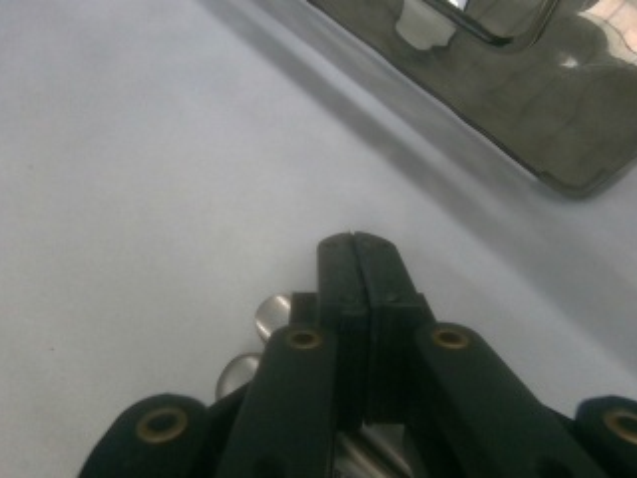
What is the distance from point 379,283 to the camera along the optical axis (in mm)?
78

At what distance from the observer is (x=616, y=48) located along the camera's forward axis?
0.246 feet

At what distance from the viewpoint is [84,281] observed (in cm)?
11.7

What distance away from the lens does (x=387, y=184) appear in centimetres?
12.1

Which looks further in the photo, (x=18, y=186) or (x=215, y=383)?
(x=18, y=186)

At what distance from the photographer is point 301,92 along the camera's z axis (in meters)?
0.13

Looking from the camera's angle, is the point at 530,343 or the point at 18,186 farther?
the point at 18,186

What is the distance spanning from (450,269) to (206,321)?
0.07 m

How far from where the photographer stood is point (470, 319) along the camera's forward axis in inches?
4.25

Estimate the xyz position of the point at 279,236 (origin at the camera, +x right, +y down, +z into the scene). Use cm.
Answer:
(-1.1, -0.1, 11.8)

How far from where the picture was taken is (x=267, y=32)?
14.0 cm

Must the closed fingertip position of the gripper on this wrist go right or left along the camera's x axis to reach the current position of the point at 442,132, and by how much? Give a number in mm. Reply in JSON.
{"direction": "right", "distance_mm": 28}

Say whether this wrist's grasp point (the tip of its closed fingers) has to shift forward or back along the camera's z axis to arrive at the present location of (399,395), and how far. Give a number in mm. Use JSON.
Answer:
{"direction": "back", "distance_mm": 39}

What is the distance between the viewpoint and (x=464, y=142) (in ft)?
0.41

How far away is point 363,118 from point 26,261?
10.4 centimetres

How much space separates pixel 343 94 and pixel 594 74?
68mm

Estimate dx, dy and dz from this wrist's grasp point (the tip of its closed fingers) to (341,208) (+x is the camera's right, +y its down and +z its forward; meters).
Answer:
(-0.001, -0.015, 0.007)

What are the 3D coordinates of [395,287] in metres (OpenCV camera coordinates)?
(0.014, 0.009, 0.077)

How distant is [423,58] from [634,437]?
0.10m

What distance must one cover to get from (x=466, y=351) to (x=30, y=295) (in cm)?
11.3

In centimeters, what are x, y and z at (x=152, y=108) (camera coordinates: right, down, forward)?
(-5.2, -4.1, 13.4)

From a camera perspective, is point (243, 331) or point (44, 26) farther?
point (44, 26)

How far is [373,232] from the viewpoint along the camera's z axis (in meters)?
0.12

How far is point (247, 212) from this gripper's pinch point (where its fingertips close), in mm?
32

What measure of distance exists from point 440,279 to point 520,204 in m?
0.03
